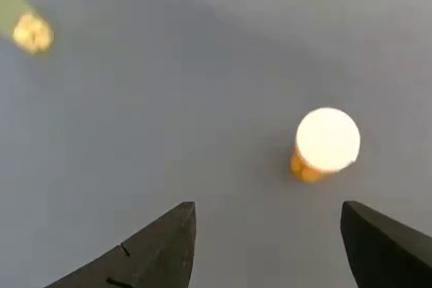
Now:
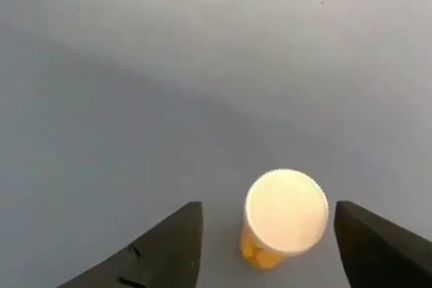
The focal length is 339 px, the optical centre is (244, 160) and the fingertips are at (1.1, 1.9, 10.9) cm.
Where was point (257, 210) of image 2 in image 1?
[304, 139]
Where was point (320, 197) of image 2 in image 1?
[355, 132]
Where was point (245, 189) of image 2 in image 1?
[298, 119]
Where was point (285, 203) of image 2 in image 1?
[325, 132]
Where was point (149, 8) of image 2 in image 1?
out of view
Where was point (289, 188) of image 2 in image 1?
[329, 121]
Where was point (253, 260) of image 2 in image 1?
[299, 174]
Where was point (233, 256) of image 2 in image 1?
[282, 169]
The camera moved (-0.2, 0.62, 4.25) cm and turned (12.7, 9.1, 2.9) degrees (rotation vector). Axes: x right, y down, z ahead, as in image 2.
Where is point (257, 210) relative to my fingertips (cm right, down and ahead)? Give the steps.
Match in image 1: (304, 139)
Lens distortion: small
Corrected for the turn = (304, 139) rotated by (-12.7, -9.1, -2.9) degrees = (250, 213)
Disparity in x = 250 - 257 = -7 px, too small to triangulate
Depth ~ 10.3 cm
Right of the camera = (x - centre x) * depth / focal length = (257 - 244) * 10.3 / 339 = 0.4 cm
Down from the camera = (y - centre y) * depth / focal length = (210 - 160) * 10.3 / 339 = 1.5 cm
Offset = (right, down, depth) - fingertips = (0.4, 1.5, 10.3) - (1.1, 1.9, 10.9) = (-0.7, -0.4, -0.6) cm
Between the fingers? yes
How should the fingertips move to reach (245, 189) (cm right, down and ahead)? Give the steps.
Match in image 1: (298, 119)
Lens distortion: small
Corrected for the turn = (298, 119) rotated by (-12.7, -9.1, -2.9) degrees = (243, 193)
Disparity in y = 193 - 189 = 4 px, too small to triangulate
Depth ~ 17.2 cm
Right of the camera = (x - centre x) * depth / focal length = (245 - 244) * 17.2 / 339 = 0.1 cm
Down from the camera = (y - centre y) * depth / focal length = (189 - 160) * 17.2 / 339 = 1.5 cm
Offset = (right, down, depth) - fingertips = (0.1, 1.5, 17.2) - (1.1, 1.9, 10.9) = (-1.0, -0.4, 6.3) cm
Between the fingers? no
